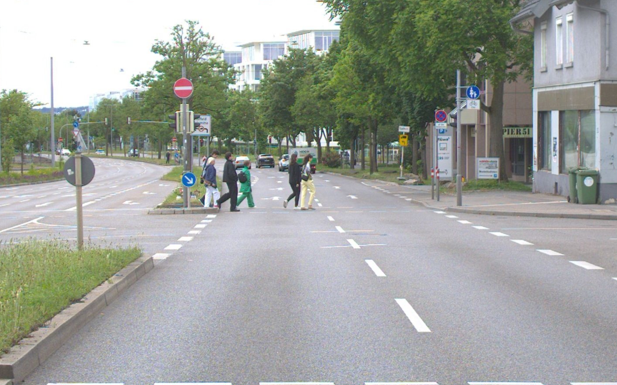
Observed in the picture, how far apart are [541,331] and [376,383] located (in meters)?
3.55

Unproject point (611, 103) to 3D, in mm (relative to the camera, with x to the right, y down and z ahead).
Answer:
(8866, -2584, 43592)

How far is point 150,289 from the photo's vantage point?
666 inches

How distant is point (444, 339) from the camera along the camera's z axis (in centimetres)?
1266

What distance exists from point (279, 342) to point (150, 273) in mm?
5776

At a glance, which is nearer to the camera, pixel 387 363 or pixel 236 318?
pixel 387 363

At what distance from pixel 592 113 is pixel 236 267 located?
28400mm

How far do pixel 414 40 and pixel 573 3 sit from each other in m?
15.4

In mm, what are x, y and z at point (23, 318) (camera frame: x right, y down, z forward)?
(-2216, 971, 11632)

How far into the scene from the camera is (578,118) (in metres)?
50.0

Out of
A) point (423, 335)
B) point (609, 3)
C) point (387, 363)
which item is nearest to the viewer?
point (387, 363)

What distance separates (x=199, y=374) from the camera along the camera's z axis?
10.6 metres

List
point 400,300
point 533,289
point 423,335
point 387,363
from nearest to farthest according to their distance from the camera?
point 387,363
point 423,335
point 400,300
point 533,289

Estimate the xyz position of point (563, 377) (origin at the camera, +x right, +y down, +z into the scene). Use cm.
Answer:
(182, 131, 1066)

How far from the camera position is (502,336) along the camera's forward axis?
13021 millimetres

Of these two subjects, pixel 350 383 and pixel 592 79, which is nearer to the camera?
pixel 350 383

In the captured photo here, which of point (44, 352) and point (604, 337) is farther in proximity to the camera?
point (604, 337)

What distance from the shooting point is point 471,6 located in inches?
2270

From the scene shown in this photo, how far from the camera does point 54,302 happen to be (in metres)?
12.8

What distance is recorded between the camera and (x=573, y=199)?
46.6m

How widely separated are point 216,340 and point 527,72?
4944 centimetres

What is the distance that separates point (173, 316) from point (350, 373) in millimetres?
3767

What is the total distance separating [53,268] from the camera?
1477 centimetres
